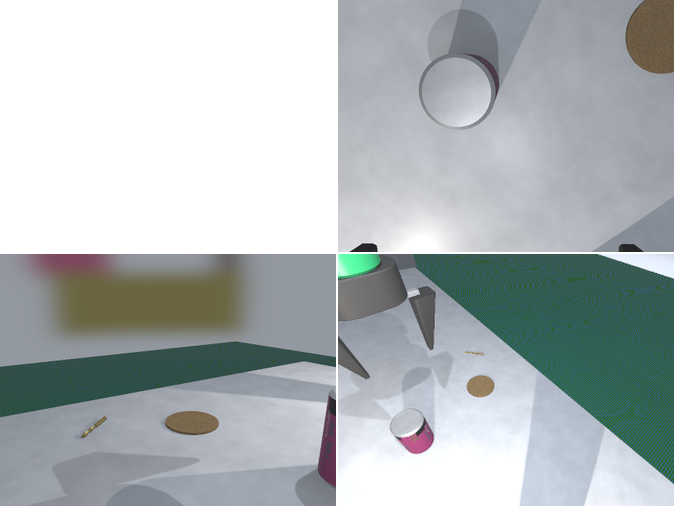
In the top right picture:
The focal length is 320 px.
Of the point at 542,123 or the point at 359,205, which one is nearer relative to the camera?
the point at 542,123

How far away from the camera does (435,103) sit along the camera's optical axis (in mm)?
308

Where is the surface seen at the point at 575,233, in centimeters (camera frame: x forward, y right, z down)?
(45.6, 9.8, 15.2)

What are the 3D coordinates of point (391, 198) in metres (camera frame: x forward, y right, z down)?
(0.448, -0.159, 0.101)

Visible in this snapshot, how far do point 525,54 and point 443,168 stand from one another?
0.187 meters

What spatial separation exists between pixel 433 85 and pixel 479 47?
121 millimetres

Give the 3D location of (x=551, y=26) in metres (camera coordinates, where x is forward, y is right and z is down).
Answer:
(0.398, 0.057, -0.123)

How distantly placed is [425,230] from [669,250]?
1.141 ft

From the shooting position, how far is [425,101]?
308 mm

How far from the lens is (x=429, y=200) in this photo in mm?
448

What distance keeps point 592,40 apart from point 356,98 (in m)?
0.310

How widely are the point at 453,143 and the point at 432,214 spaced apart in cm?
10.7

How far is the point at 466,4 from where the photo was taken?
39.4 cm

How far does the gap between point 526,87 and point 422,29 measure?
150 mm

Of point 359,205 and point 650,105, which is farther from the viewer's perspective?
point 359,205

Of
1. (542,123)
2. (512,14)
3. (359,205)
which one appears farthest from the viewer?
(359,205)

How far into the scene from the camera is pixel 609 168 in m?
0.435

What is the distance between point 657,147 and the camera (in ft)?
1.405

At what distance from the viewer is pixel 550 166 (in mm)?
436

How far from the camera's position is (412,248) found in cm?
46.4

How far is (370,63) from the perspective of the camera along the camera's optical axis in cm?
41.0

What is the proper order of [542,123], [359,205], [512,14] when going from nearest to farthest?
[512,14], [542,123], [359,205]

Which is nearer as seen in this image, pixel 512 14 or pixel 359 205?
pixel 512 14
